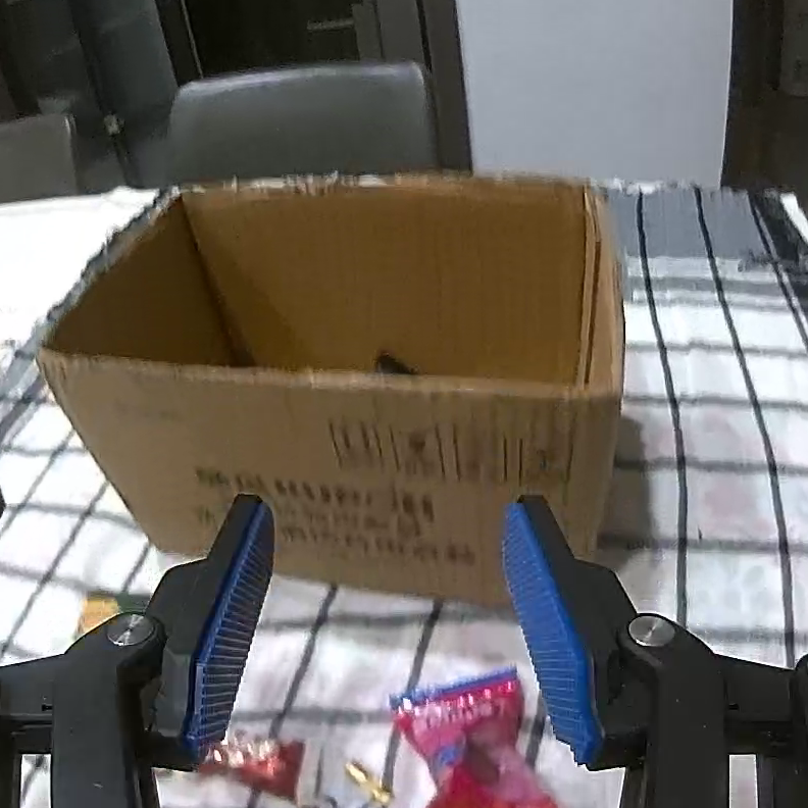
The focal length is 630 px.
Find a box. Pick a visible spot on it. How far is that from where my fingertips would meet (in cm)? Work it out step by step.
Where the fingertips would meet: pixel (392, 514), depth: about 12.9 cm
Box: pixel (387, 483), depth: about 22.6 cm
Forward = object depth - fingertip depth = 22.6 - 12.9 = 9.7 cm
Right of the fingertips: about -0.1 cm
Down from the fingertips: about 1.5 cm
Straight-line distance = sqrt(forward^2 + right^2 + down^2) = sqrt(9.7^2 + (-0.1)^2 + 1.5^2) = 9.8 cm
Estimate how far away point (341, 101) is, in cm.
69.5
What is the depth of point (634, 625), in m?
0.077
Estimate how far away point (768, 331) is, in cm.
40.1
